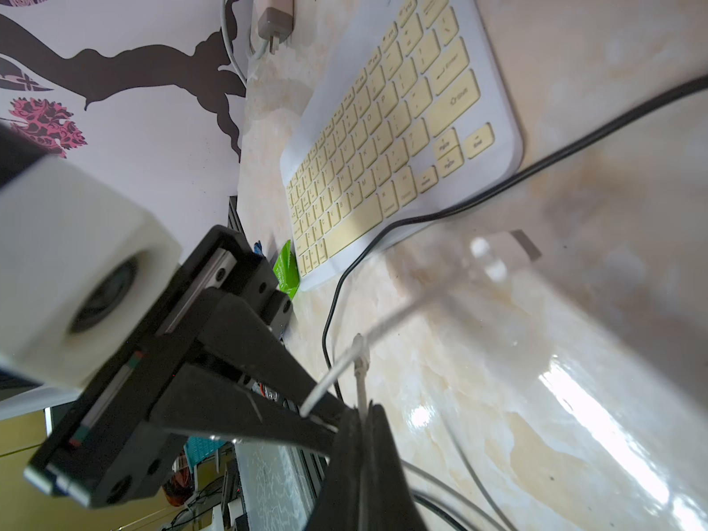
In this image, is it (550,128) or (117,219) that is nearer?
(117,219)

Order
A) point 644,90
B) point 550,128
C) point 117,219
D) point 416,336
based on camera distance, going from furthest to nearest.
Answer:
point 416,336, point 550,128, point 644,90, point 117,219

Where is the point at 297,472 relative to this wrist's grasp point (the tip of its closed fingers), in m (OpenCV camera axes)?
(-0.071, 0.190, 0.278)

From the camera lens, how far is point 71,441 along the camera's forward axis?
4.01 inches

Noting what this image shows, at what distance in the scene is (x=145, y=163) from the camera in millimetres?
540

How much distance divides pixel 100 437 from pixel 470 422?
6.07 inches

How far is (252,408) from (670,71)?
0.547 feet

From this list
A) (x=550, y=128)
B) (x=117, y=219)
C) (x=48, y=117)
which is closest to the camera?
(x=117, y=219)

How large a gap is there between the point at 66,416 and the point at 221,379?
0.171 feet

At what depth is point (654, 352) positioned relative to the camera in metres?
0.093

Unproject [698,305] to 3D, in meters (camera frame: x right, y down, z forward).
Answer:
(0.099, 0.011, 0.084)

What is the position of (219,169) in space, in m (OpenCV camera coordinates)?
(-0.274, -0.184, 0.607)

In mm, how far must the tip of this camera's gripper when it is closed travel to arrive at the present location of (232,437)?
47

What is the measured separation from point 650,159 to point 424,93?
10.4 cm

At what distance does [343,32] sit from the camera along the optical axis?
22.4cm

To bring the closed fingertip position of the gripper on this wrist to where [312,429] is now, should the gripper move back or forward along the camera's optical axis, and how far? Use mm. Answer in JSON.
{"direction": "forward", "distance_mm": 17}

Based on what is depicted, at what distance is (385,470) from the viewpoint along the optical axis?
0.069 m

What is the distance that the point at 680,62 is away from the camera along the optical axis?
8.2 cm

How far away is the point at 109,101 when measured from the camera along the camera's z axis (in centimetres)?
46.5

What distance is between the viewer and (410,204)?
176 mm

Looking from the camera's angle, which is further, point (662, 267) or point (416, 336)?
point (416, 336)

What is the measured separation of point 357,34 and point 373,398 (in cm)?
24.7

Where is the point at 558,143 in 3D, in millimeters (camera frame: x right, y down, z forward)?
(78, -43, 110)

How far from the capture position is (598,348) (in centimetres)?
10.6

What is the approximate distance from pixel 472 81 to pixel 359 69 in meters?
0.101

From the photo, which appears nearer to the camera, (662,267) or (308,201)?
(662,267)

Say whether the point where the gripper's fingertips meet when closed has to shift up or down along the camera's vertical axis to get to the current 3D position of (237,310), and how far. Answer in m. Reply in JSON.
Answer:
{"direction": "up", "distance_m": 0.031}
